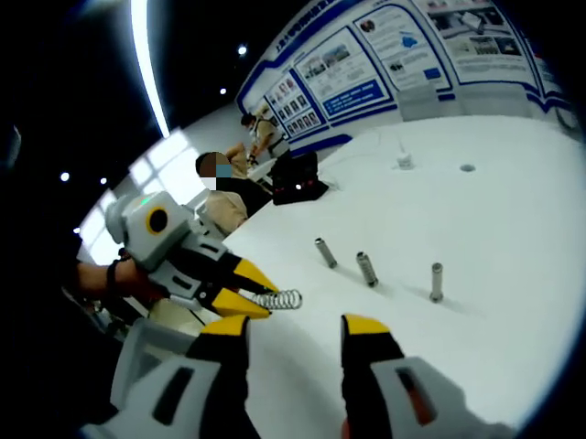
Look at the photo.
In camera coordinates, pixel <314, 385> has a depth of 6.3 inches.
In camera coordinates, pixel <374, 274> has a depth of 9.1 inches.
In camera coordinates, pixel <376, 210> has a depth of 14.3 inches.
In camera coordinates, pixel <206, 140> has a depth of 150.7 inches.
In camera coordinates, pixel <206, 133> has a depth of 149.2 inches.
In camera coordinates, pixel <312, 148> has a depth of 131.8 inches.
